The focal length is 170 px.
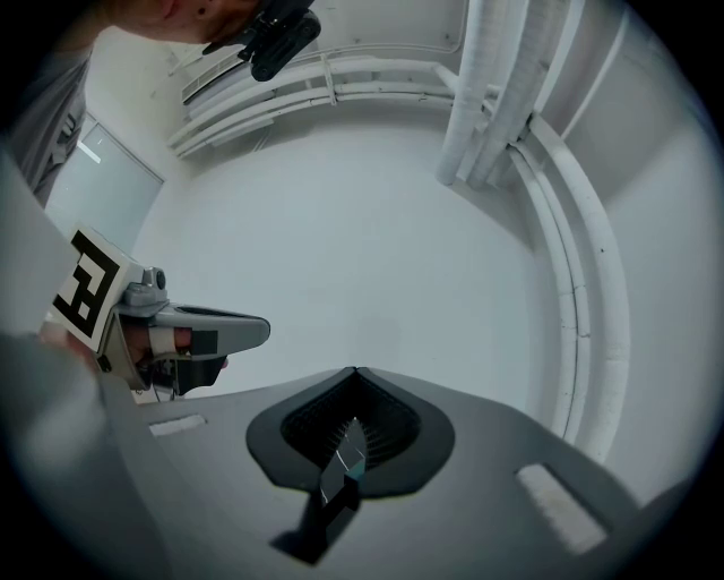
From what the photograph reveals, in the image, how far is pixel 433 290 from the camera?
719 mm

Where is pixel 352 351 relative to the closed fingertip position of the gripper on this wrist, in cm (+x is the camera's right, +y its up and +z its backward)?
(-3.3, -22.1, -59.0)

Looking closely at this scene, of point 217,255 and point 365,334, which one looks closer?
point 365,334

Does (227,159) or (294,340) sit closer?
(294,340)

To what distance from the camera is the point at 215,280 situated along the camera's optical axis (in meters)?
0.867

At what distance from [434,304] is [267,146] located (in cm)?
182.1

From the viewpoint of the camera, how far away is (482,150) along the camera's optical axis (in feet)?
2.011

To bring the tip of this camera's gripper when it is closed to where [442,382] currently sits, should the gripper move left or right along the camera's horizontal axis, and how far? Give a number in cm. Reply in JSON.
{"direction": "right", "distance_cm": 34.7}

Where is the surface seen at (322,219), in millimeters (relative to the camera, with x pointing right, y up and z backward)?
(-208, 362, -868)

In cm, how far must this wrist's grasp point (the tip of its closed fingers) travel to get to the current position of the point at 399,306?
63.7

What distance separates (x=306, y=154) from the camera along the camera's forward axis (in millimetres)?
1039

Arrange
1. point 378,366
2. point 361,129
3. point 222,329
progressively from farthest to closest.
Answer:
point 361,129, point 378,366, point 222,329

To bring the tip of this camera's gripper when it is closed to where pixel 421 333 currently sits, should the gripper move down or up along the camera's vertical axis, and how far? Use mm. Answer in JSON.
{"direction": "down", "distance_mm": 143}

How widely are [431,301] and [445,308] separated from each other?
0.067m

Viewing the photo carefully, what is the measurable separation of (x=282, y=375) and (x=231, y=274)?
0.643 metres

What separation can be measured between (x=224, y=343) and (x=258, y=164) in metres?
1.613

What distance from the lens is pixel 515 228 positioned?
0.741m

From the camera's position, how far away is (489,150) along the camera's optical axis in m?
0.583

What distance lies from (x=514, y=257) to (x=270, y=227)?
1.346 m

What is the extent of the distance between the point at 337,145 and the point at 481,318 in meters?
1.408

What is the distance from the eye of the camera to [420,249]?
2.524 ft

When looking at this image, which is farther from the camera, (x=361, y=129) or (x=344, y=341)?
(x=361, y=129)

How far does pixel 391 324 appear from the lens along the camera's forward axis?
2.316 feet

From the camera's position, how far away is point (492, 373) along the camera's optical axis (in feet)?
1.972

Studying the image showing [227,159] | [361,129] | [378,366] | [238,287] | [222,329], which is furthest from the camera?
[227,159]

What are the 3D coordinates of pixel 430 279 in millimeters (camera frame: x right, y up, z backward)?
(306, 34, -732)

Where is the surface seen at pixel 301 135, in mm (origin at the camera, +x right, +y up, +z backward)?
(-514, 1292, -1130)
